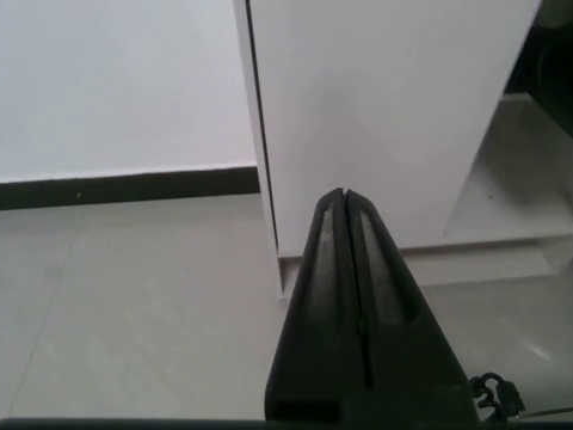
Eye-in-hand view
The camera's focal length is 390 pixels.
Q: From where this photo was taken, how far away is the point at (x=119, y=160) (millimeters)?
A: approximately 639mm
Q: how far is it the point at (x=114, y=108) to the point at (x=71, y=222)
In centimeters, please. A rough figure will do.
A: approximately 23cm
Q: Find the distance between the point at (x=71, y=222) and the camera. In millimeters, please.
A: approximately 677mm
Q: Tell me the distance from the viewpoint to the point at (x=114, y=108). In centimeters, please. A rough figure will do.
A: approximately 57cm
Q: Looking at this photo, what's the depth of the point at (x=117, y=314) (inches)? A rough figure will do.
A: approximately 23in
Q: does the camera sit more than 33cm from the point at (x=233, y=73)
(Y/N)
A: Y
